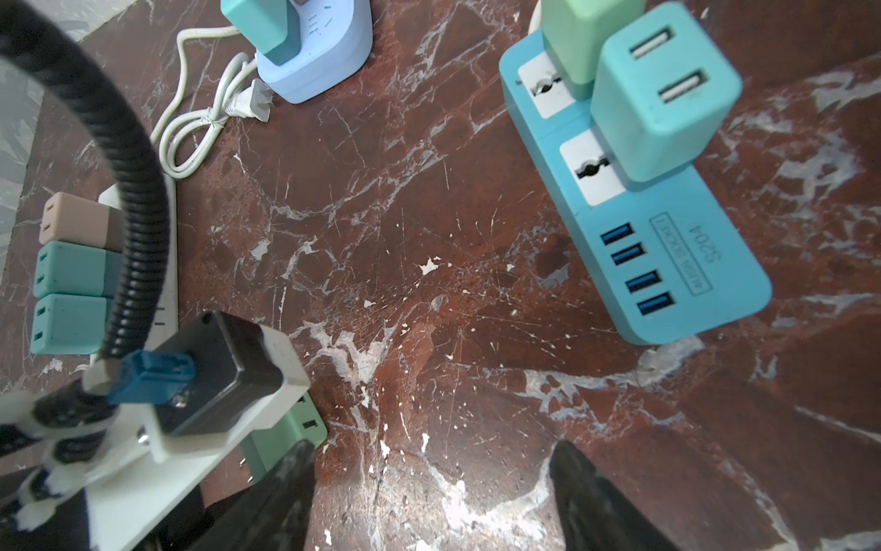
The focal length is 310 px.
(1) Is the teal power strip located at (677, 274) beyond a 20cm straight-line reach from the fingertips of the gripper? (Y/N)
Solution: N
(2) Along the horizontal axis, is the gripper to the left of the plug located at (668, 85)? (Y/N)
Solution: Y
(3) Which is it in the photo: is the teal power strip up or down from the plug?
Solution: down
